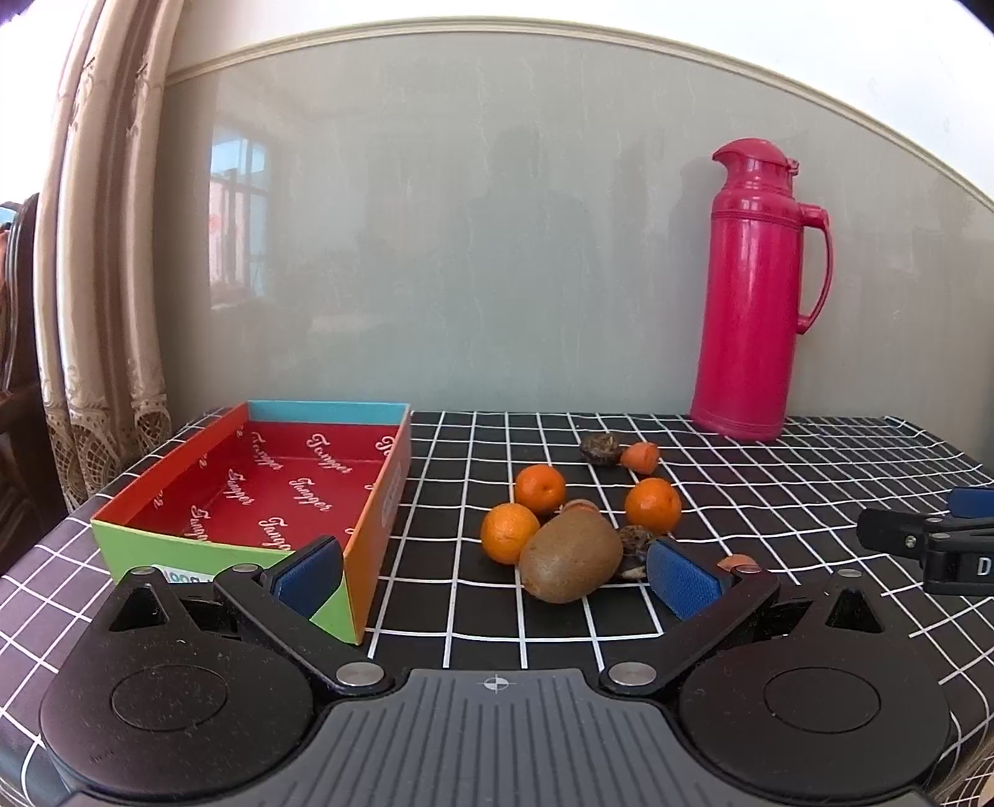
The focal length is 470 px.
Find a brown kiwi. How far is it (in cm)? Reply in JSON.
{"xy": [574, 553], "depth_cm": 24.8}
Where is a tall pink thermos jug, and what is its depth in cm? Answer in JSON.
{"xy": [753, 320], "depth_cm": 49.8}
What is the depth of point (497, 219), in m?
0.559
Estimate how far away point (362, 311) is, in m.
0.591
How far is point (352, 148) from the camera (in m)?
0.518
